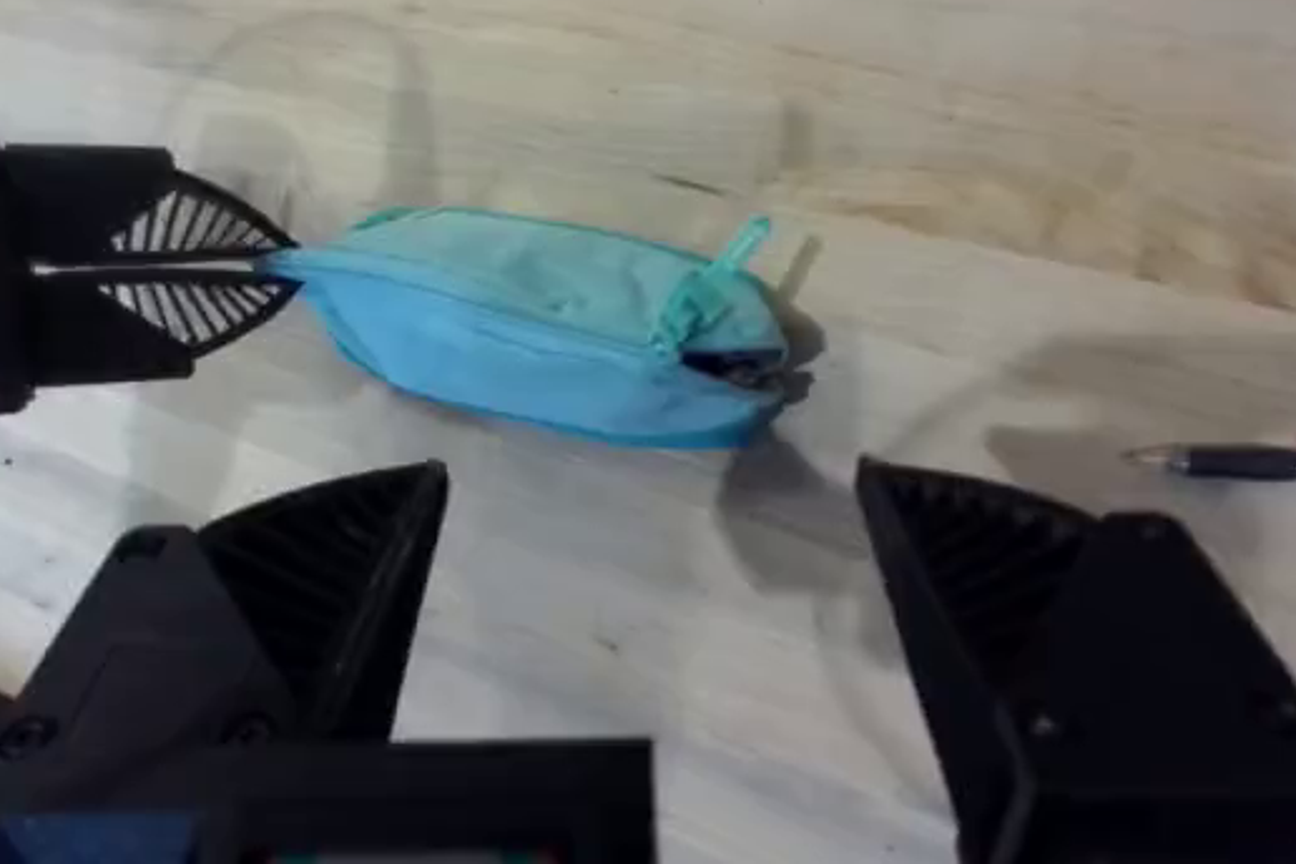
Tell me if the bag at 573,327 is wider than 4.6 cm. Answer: Yep.
